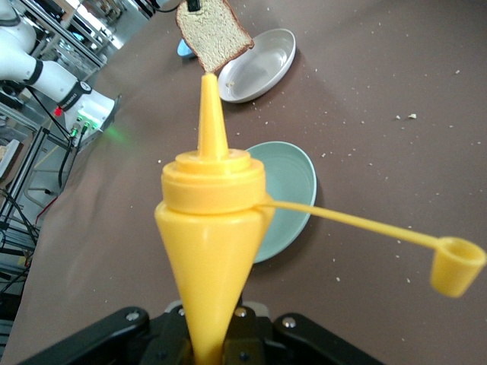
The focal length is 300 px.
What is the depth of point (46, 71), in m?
0.931
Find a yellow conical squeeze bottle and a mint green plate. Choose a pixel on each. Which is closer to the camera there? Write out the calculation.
Yellow conical squeeze bottle: at (211, 220), depth: about 9.3 cm
Mint green plate: at (290, 170), depth: about 44.0 cm
Comparison: 9.3 < 44.0
Closer: yellow conical squeeze bottle
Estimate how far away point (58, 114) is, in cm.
104.6
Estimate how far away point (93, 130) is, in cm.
107.2
